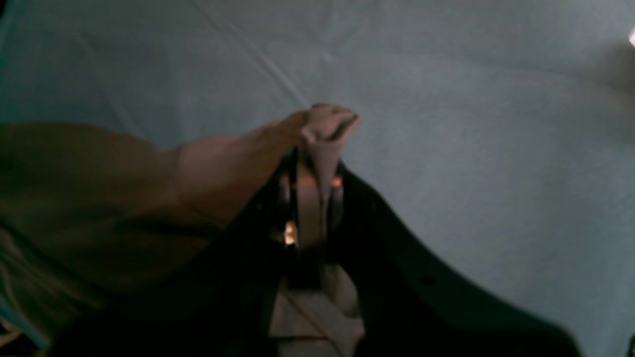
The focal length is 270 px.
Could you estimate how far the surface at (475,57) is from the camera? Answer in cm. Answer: Around 18.7 centimetres.
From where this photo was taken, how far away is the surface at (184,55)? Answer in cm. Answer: Approximately 24.7 centimetres.
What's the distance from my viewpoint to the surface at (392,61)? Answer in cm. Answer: 20.1 centimetres or so.
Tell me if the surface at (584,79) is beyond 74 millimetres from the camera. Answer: yes
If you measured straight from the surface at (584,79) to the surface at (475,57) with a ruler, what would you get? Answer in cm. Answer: About 6.8 centimetres apart.
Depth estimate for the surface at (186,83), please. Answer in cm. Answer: Around 24.7 centimetres.
